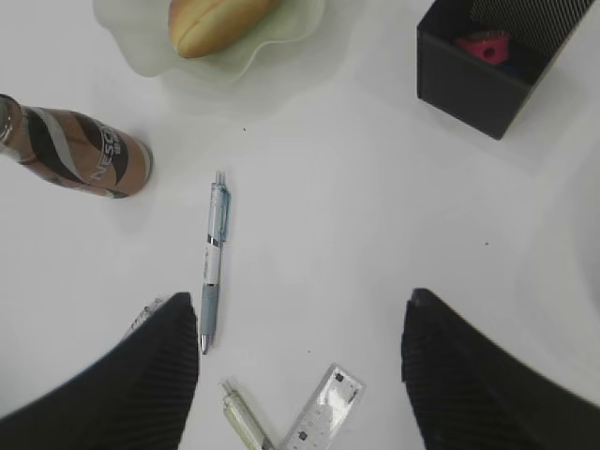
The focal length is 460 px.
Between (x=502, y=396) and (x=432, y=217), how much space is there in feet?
0.929

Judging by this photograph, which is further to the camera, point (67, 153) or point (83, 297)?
point (83, 297)

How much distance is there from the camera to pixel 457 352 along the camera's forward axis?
8.6cm

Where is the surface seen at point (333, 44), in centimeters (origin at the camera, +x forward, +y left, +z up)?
(38.8, -2.6, 13.7)

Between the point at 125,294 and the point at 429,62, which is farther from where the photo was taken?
the point at 125,294

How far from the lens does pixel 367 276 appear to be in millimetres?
352

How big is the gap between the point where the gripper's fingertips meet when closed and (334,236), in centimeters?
24.3

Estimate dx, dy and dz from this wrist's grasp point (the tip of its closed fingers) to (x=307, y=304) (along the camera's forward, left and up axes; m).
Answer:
(0.240, -0.005, -0.051)

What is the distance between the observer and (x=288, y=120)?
0.387m

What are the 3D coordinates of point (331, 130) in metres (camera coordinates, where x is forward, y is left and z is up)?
(0.376, -0.024, 0.063)

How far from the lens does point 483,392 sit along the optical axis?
0.243 feet

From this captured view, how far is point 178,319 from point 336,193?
0.899 ft

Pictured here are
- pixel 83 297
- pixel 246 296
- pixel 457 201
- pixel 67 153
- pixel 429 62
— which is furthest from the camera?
pixel 83 297

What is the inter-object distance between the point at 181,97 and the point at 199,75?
25 mm

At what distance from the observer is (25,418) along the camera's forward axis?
67 mm

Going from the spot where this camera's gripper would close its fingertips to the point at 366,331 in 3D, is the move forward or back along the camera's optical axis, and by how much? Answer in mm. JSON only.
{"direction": "forward", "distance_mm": 226}

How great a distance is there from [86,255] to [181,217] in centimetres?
9.8

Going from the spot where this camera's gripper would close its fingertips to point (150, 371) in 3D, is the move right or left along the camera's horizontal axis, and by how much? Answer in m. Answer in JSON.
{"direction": "left", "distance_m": 0.027}

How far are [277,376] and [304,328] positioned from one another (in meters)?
0.042

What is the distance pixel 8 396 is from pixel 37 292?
96mm

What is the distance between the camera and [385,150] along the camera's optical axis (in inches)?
14.28

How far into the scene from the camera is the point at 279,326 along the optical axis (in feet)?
1.193

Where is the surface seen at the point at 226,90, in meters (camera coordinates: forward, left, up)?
(0.404, 0.066, 0.102)

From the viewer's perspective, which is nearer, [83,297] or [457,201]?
[457,201]

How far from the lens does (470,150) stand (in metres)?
0.347

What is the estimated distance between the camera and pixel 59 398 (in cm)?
7.3

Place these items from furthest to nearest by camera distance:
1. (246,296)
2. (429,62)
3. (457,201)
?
(246,296) > (457,201) > (429,62)
